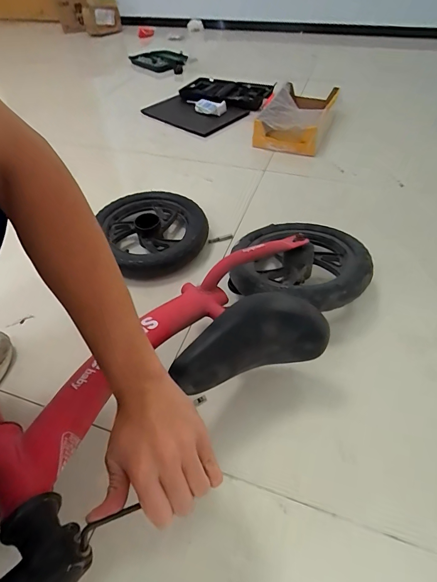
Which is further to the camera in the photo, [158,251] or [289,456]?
[158,251]

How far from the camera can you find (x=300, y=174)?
1015mm

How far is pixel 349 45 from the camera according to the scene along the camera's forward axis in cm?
166.5

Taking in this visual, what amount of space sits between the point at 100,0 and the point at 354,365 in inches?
98.02

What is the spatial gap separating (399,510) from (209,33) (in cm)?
219.6

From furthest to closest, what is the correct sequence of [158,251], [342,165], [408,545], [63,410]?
[342,165] > [158,251] > [408,545] > [63,410]

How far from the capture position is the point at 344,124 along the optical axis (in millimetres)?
1058

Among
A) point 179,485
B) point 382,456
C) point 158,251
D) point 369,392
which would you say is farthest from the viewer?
point 158,251

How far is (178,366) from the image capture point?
0.411 m

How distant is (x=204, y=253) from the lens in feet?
2.569

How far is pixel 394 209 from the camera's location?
3.109 ft

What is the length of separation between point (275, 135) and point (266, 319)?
0.791m

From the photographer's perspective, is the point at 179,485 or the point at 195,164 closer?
the point at 179,485

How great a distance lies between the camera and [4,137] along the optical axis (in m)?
0.264

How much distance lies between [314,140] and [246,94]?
1.594ft

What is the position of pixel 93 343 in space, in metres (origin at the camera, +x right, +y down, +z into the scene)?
(-0.122, 0.051, 0.321)

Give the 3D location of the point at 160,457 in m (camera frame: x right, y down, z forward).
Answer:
(-0.050, 0.144, 0.285)

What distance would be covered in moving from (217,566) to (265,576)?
0.058 metres

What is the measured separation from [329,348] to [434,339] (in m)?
0.182

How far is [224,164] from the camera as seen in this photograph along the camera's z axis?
3.345 ft

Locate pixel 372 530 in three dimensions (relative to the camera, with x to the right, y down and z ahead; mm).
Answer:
(193, 300, 414)

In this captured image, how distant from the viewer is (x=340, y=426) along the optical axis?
0.502 m

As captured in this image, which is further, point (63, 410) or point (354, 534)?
point (354, 534)
